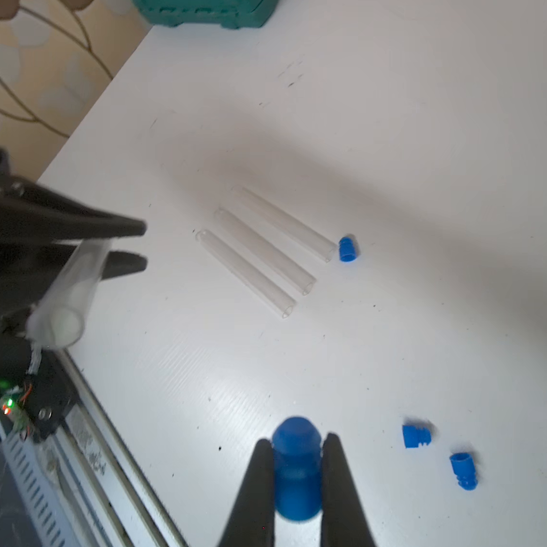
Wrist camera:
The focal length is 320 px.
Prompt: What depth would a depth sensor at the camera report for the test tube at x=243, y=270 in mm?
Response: 360 millimeters

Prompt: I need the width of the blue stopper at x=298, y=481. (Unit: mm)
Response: 12 millimeters

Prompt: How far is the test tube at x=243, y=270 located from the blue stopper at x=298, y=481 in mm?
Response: 286 millimeters

